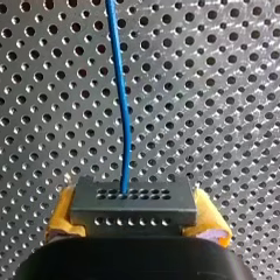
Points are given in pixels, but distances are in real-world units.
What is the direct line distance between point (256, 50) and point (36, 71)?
Looks like 20.3 cm.
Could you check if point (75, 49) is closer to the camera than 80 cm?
yes
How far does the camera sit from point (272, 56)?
Somewhere near 34.1 cm.
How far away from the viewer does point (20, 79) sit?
Roughly 32.8 cm.
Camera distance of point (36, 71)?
Somewhere near 32.2 cm.
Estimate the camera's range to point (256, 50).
It's roughly 33.3 cm from the lens.
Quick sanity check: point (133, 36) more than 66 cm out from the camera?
no
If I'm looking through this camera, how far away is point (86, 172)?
36.8 cm.
